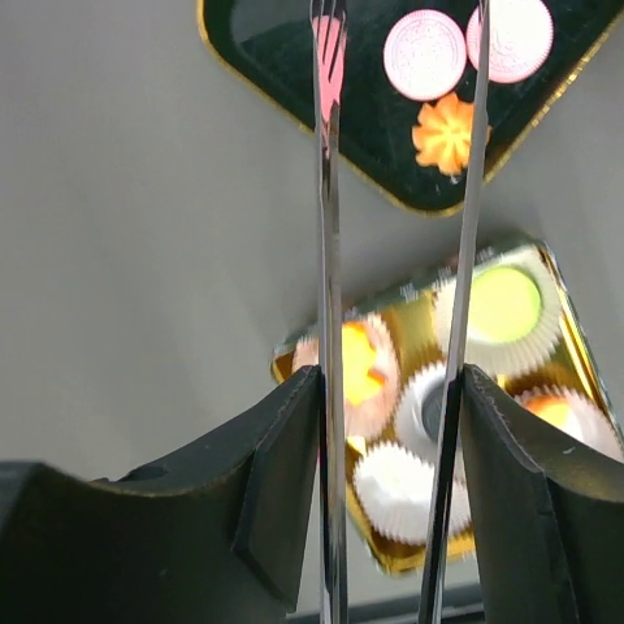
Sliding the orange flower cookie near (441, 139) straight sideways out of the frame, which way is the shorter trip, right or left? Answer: right
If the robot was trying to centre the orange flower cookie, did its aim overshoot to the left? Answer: yes
